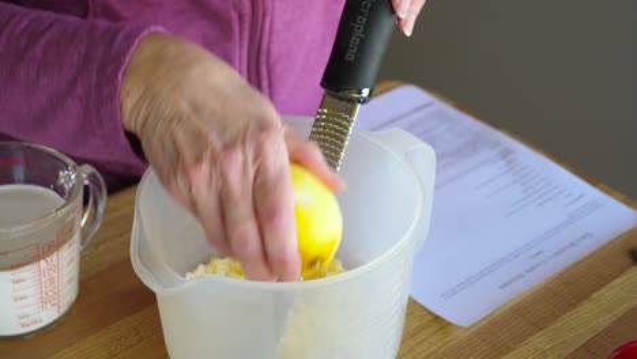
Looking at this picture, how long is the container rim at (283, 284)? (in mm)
187 mm
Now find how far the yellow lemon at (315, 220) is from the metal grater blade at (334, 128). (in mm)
94 mm
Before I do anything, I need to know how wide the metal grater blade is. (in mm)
27 mm
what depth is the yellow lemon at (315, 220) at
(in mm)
807 mm
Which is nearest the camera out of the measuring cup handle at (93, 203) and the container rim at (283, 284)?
the container rim
